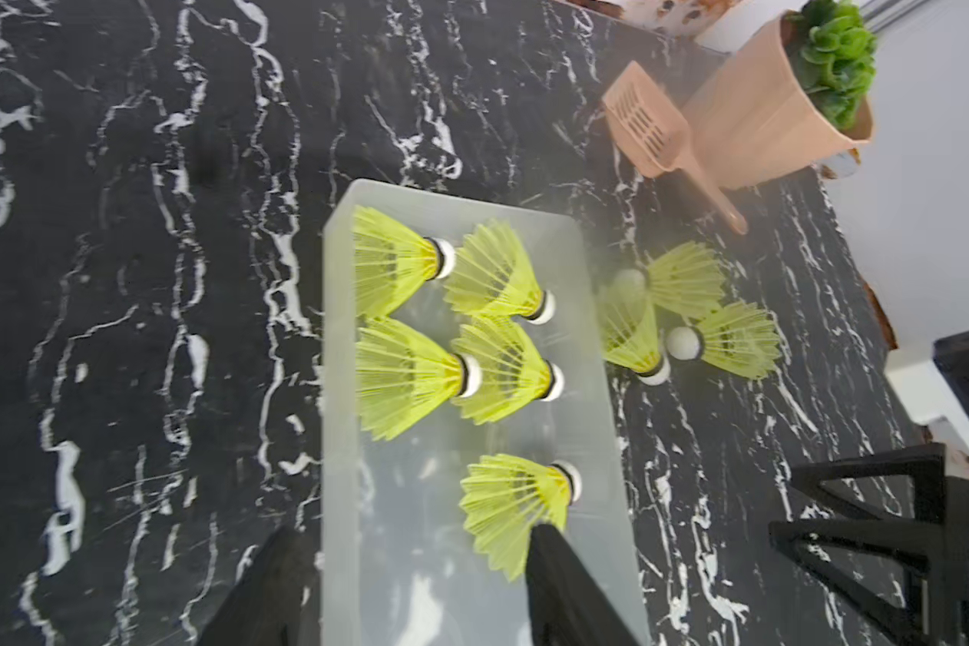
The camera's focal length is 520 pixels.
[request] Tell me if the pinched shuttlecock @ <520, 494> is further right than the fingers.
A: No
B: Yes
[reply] B: Yes
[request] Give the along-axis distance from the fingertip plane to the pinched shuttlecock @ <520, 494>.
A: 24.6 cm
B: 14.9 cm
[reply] B: 14.9 cm
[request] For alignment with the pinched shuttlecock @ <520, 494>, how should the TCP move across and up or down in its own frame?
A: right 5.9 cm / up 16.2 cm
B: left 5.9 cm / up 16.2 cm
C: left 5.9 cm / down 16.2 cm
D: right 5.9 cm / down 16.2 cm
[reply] D: right 5.9 cm / down 16.2 cm
